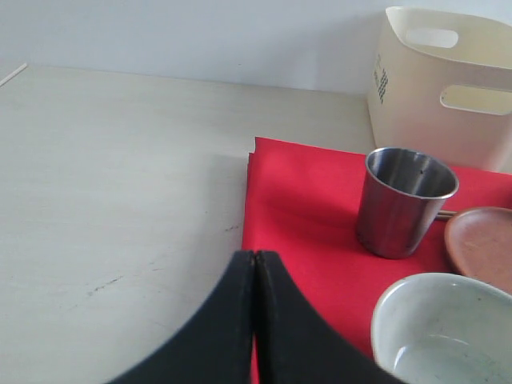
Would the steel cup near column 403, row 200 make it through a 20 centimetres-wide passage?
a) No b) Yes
b

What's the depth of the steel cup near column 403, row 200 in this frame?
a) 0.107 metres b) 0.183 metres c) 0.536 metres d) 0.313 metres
d

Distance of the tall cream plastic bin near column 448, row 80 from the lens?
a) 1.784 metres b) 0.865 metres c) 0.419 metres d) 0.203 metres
c

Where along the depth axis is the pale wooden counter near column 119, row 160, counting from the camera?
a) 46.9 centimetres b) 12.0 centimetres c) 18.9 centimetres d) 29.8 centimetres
a

